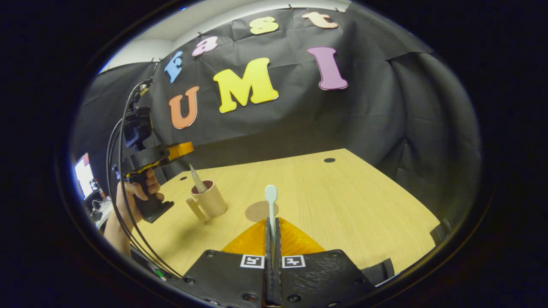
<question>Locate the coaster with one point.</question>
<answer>column 257, row 211</answer>
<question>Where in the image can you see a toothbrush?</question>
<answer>column 270, row 194</answer>
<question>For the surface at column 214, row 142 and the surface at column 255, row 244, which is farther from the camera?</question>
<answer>the surface at column 214, row 142</answer>
